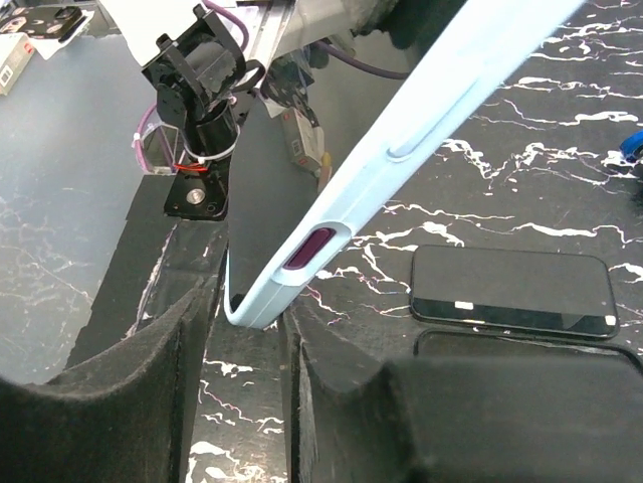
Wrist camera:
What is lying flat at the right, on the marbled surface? A black smartphone
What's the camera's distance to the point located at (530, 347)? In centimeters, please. The camera is 32.5 cm from the point located at (530, 347).
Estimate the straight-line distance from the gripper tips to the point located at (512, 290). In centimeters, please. About 29.0 cm straight-line.
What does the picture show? A robot gripper's dark fingers are at a light blue phone case held over a dark marbled surface, with black phone-like objects lying nearby.
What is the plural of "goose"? Geese
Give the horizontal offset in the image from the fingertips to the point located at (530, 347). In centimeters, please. Looks like 21.0 cm to the right.
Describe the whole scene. A close-up wrist view shows dark gripper fingers at the bottom and a pale blue case-like object slanting up to the right. Beneath it is a black surface with white marble veins, where dark, flat phone-like items lie on the right. At the upper left are a black mechanical part with wires, a grey surface and a few small items.
